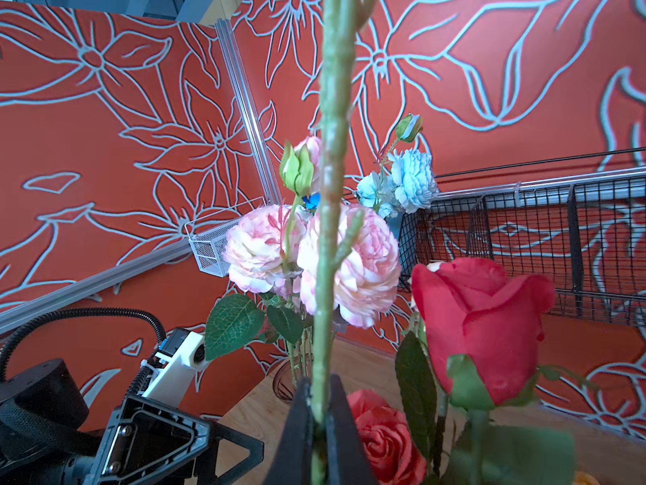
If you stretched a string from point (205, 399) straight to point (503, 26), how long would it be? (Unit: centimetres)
Straight line: 96.6 cm.
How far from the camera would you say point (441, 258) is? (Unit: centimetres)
Estimated at 57.5 cm.
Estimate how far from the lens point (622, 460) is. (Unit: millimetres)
About 421 mm from the camera.
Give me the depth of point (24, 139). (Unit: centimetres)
Around 50.0 cm.
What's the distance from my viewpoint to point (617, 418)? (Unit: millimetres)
Roughly 464 mm from the viewpoint.
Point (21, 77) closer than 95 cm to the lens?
Yes.
